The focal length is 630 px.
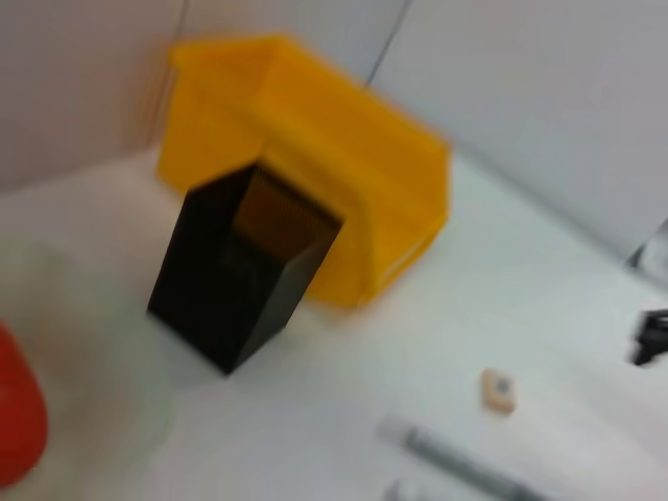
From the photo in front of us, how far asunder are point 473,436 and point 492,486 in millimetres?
44

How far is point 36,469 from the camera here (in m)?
0.33

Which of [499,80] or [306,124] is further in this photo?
[499,80]

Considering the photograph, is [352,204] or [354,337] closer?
[352,204]

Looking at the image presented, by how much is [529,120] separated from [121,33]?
1.725ft

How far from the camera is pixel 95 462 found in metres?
0.34

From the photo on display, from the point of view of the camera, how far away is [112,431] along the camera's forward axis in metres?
0.36

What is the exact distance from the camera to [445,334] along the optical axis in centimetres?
56.6

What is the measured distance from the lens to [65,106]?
1.535 ft

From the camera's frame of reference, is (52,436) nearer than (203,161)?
Yes

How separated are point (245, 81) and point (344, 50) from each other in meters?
0.25

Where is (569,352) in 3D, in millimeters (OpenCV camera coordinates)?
(238, 97, 630)

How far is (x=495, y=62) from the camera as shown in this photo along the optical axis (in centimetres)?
79.8

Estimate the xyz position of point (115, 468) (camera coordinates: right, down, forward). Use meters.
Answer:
(-0.114, 0.116, 0.345)

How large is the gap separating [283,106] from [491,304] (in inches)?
11.00

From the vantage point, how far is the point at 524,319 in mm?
638

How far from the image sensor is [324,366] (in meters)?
0.47

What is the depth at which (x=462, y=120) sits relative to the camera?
0.85 m

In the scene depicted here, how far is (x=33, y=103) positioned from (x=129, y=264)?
5.04 inches

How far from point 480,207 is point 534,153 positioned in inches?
4.17

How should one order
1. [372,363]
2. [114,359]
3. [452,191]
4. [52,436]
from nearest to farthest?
[52,436] → [114,359] → [372,363] → [452,191]

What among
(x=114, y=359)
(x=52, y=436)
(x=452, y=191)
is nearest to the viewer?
(x=52, y=436)

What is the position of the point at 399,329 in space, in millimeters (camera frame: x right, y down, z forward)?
(62, 65, 543)
